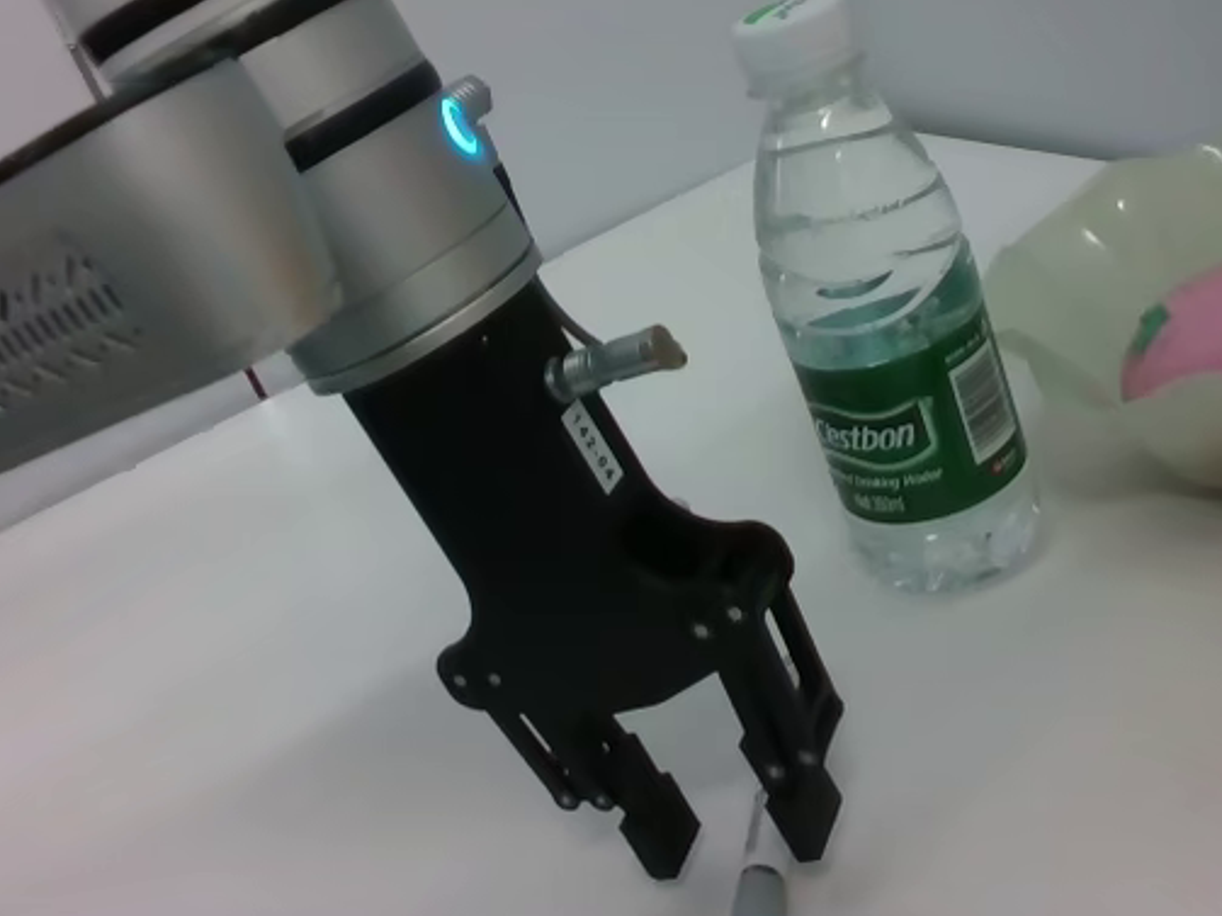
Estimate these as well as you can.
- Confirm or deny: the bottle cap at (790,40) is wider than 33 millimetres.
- No
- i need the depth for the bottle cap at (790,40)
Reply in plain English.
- The bottle cap at (790,40) is at a depth of 384 millimetres.
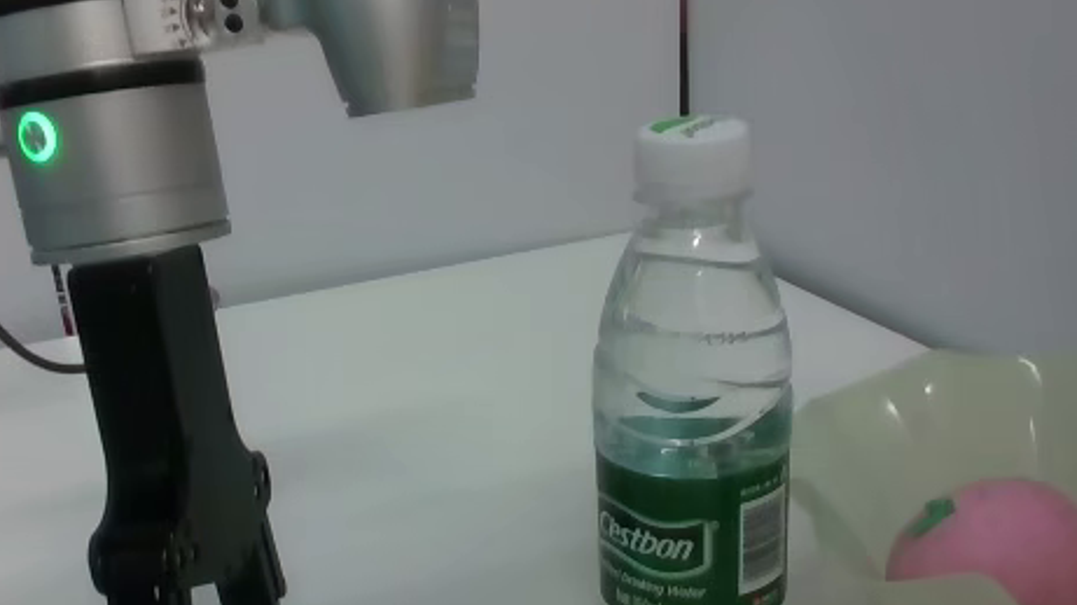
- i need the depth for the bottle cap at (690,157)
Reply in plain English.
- The bottle cap at (690,157) is at a depth of 388 millimetres.
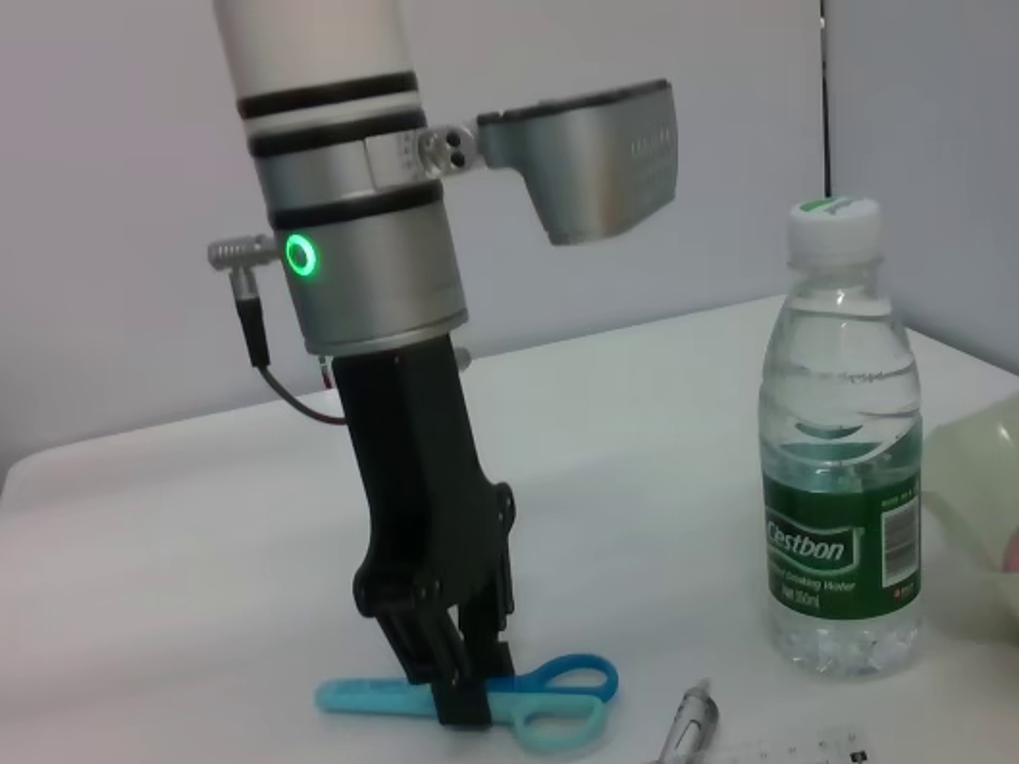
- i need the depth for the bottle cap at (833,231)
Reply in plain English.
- The bottle cap at (833,231) is at a depth of 392 millimetres.
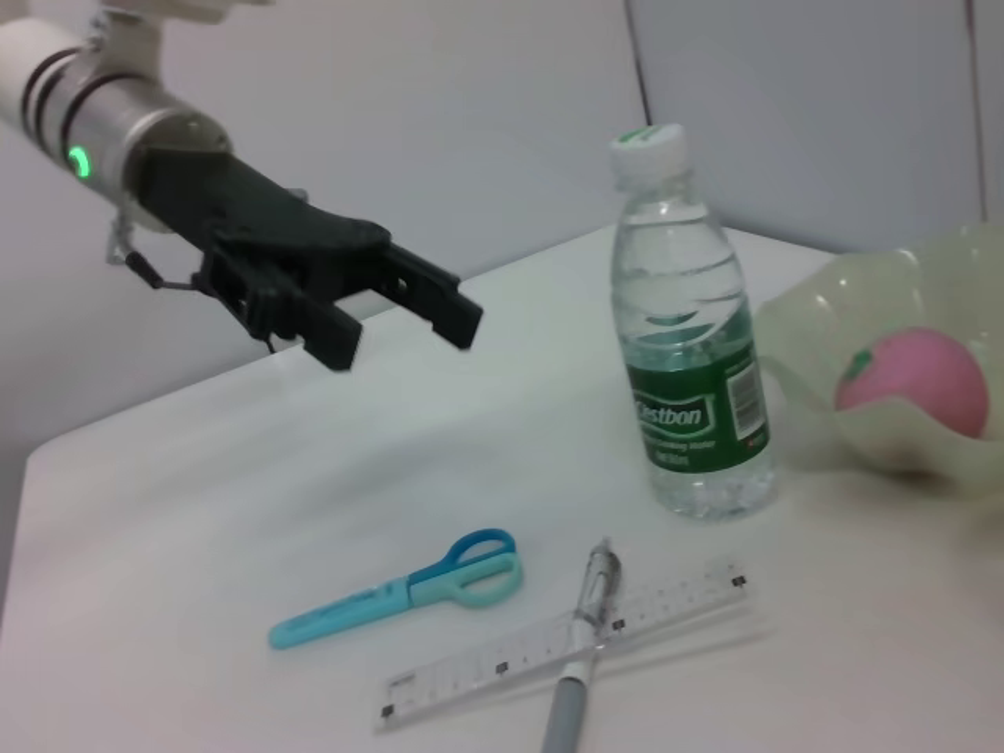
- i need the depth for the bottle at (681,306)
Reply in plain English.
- The bottle at (681,306) is at a depth of 403 millimetres.
